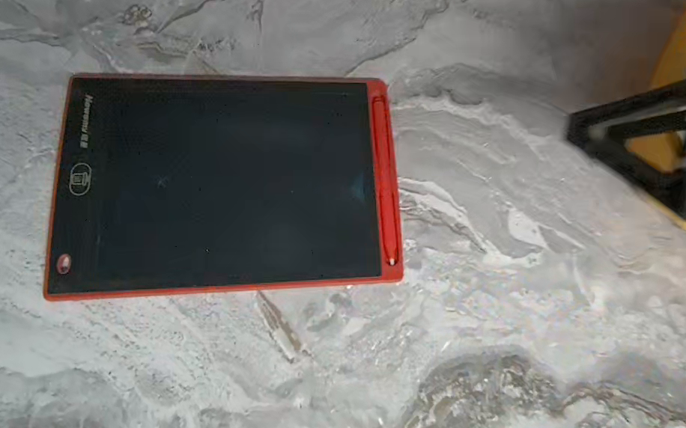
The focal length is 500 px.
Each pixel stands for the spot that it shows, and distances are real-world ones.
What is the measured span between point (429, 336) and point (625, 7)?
12.91 inches

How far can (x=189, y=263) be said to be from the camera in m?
0.325

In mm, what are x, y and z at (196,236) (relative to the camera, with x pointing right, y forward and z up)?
(-93, 329, -13)

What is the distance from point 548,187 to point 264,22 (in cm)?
23.8

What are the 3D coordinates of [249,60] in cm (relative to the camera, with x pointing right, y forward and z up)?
(-6.8, 37.1, 10.6)

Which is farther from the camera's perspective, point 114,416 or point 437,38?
point 437,38

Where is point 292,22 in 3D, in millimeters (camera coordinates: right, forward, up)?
(-37, 379, 137)

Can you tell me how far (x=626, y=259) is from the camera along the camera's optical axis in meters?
0.348

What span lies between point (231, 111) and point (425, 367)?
20.8 cm

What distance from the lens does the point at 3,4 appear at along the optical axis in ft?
1.149

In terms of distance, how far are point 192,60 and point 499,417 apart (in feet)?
1.028

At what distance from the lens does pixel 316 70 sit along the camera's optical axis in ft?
1.218

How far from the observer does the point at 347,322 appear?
0.324m

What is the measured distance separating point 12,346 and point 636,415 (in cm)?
40.0

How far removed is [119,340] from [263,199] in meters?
0.117

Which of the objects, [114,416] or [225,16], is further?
[225,16]

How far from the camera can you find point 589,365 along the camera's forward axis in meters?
0.338

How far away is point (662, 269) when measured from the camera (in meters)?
0.350

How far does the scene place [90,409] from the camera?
0.307 metres

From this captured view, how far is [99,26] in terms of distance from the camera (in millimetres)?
363
